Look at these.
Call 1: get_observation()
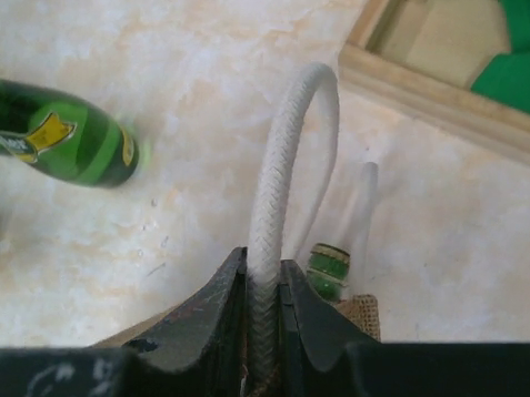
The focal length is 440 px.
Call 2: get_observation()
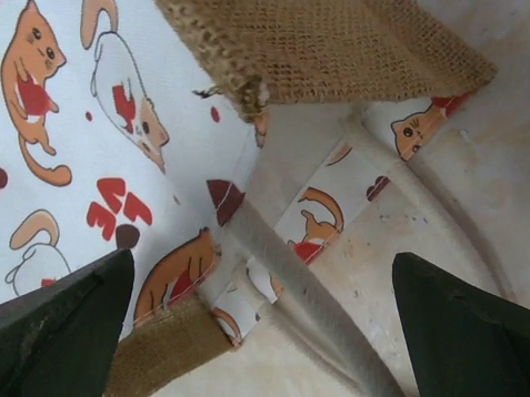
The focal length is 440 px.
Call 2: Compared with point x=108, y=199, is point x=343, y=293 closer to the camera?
no
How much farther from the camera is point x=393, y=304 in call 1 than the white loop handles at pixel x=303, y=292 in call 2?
23.1 cm
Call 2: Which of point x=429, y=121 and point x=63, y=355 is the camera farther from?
point x=429, y=121
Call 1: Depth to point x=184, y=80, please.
41.7 cm
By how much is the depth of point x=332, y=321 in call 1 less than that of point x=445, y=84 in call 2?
6.8 cm
